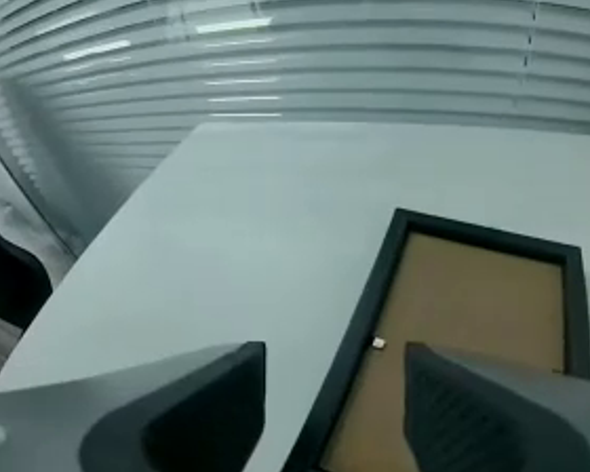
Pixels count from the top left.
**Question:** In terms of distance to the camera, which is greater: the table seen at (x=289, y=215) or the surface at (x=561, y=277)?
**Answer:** The table seen at (x=289, y=215)

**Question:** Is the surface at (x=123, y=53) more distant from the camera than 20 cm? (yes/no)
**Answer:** Yes

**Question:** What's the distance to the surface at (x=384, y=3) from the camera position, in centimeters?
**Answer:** 22.7 cm

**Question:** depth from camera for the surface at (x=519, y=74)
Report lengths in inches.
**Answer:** 9.3 in

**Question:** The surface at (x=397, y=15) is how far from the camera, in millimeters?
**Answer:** 233 mm

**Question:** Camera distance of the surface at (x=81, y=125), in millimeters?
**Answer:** 450 mm

